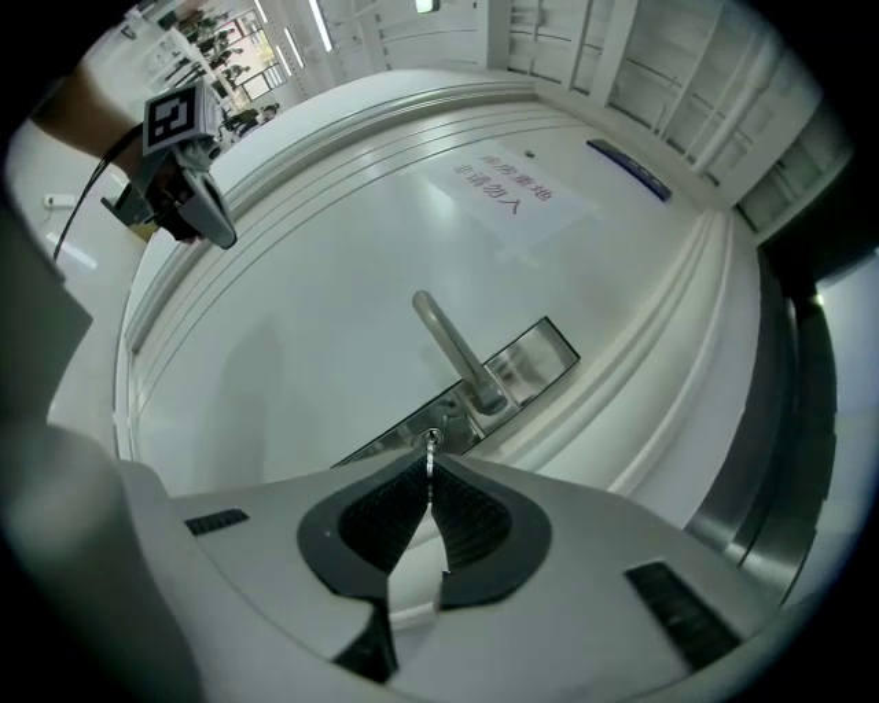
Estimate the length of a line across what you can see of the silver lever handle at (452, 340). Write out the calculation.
Real size ≈ 12.9 cm
Opposite edges: (421, 291), (497, 412)
Size in pixels = √((497 − 421)² + (412 − 291)²) = 143 px
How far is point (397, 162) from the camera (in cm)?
37.8
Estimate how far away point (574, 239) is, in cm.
28.4
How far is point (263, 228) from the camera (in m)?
0.365
